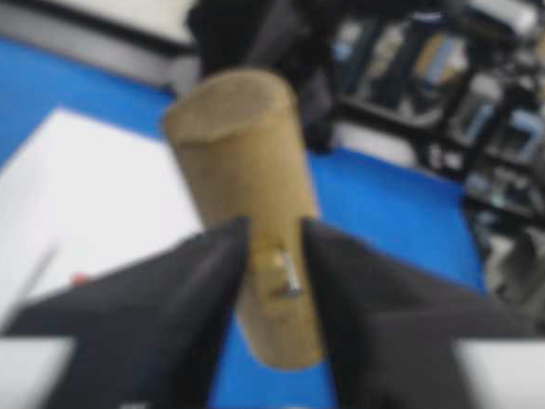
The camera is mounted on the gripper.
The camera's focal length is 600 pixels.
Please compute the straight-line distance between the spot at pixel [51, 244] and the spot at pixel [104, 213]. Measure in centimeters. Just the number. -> 6.6
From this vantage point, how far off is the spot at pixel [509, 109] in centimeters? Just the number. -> 83.3
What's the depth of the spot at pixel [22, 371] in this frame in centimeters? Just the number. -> 9.0
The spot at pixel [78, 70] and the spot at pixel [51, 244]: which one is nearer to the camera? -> spot at pixel [51, 244]
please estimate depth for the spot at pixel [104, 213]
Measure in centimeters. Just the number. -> 54.7
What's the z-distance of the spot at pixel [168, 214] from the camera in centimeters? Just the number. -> 58.1
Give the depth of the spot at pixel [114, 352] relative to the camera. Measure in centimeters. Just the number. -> 8.9
